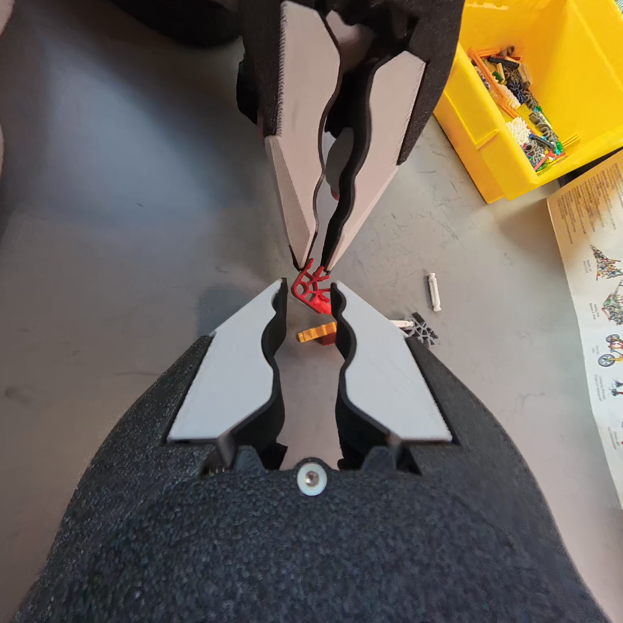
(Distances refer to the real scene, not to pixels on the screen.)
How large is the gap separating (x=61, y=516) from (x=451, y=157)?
40.8 centimetres

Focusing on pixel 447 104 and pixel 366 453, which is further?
pixel 447 104

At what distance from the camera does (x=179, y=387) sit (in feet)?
0.247

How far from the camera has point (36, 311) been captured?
121 millimetres

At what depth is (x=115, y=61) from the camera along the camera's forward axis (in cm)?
16.3

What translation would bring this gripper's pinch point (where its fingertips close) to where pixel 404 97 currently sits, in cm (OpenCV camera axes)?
(4.2, -8.3, -3.4)

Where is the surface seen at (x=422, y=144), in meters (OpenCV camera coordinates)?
(0.116, -0.174, 0.273)

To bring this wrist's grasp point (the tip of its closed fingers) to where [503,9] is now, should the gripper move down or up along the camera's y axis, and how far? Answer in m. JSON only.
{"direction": "up", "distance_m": 0.345}

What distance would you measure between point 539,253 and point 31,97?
465 mm

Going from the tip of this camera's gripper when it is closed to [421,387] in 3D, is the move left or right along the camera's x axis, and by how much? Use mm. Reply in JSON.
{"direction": "right", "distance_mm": 32}

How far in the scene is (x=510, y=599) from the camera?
3.8 cm

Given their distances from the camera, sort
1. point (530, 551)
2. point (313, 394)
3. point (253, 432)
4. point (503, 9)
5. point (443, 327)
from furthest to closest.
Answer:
point (503, 9), point (443, 327), point (313, 394), point (253, 432), point (530, 551)

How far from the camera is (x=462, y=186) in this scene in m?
0.286

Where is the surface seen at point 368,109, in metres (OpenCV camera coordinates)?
(0.025, -0.090, 0.116)

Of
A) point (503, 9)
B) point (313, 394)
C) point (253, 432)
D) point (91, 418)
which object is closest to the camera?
point (253, 432)

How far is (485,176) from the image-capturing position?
279 mm

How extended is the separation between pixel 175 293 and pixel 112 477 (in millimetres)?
107

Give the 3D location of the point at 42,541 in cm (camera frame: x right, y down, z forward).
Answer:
(-10.9, 9.3, 10.5)

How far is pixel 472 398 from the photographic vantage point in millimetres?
73

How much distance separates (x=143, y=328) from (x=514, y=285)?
342 millimetres

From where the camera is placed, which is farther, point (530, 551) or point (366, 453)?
point (366, 453)

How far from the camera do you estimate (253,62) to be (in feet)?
0.317

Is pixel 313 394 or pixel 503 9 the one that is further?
pixel 503 9

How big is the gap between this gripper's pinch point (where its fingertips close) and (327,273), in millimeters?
14

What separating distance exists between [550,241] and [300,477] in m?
0.438

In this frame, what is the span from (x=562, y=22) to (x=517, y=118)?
0.145 meters

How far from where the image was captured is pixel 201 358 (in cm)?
8.6
